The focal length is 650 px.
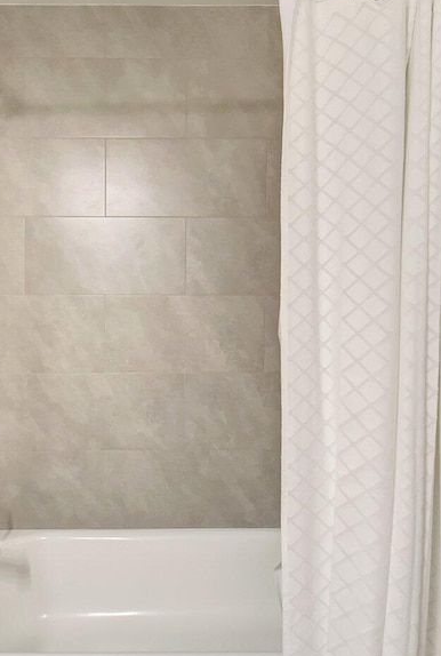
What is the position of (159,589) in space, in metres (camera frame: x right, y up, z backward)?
(-0.22, -0.94, -2.40)

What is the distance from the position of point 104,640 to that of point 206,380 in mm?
956

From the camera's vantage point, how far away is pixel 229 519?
2481mm

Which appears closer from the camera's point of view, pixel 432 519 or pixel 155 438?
pixel 432 519

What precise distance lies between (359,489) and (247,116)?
1.52 metres

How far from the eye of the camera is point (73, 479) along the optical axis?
244 centimetres

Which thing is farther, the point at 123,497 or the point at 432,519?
the point at 123,497

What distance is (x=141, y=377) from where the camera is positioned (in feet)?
7.97

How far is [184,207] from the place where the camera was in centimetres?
240

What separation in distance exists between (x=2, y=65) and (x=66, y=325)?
99 centimetres

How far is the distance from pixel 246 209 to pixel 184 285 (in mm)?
363

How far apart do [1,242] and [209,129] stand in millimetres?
879

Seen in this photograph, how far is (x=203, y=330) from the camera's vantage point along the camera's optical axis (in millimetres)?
2433

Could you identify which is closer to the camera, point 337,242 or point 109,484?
point 337,242

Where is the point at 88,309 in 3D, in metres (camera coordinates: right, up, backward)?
(-0.49, 0.07, -2.41)

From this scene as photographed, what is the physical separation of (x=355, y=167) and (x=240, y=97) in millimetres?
1170

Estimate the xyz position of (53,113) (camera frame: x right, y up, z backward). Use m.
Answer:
(-0.62, 0.79, -2.35)

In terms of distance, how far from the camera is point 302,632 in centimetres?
143

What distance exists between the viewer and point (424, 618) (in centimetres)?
142

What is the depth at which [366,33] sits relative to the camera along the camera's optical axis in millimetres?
1345

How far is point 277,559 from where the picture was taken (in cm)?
241
